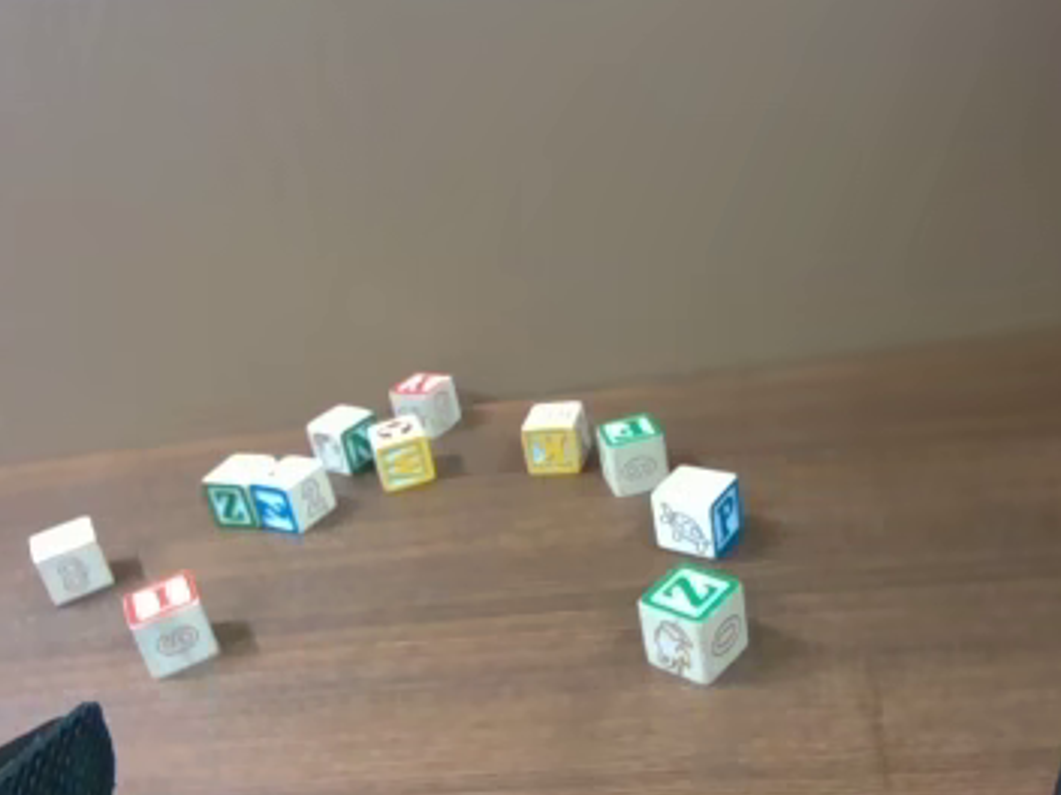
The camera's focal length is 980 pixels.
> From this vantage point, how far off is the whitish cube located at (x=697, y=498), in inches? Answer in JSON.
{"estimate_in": 17.2}
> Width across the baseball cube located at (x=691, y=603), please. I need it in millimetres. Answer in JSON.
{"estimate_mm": 39}
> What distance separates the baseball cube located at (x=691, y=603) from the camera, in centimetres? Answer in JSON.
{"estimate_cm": 36.9}
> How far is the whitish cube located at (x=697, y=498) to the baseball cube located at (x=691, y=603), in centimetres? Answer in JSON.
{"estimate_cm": 7.7}
